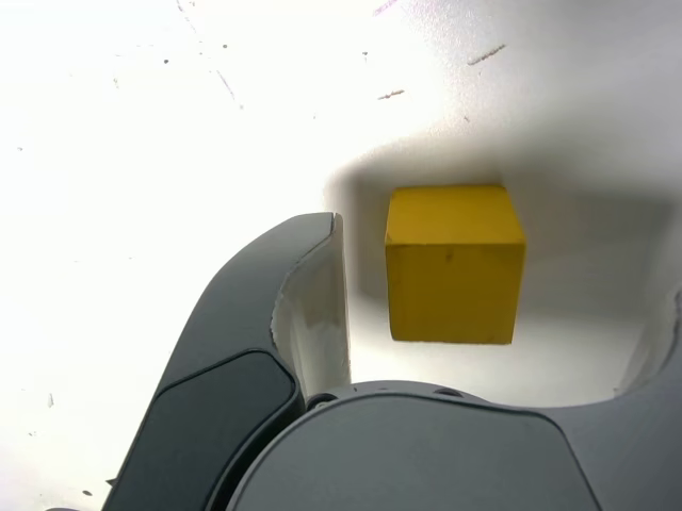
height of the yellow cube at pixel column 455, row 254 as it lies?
Around 40 mm
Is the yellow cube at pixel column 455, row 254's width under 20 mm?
No
